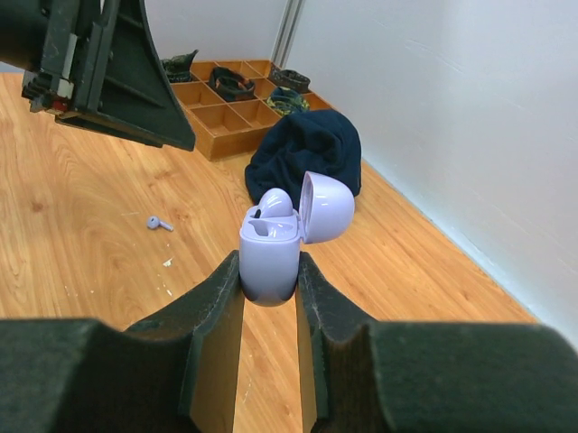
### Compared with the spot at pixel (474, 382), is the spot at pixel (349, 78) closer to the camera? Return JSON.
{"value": false}

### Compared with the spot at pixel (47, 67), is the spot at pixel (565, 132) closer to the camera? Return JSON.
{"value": false}

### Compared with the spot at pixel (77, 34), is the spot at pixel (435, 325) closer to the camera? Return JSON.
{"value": true}

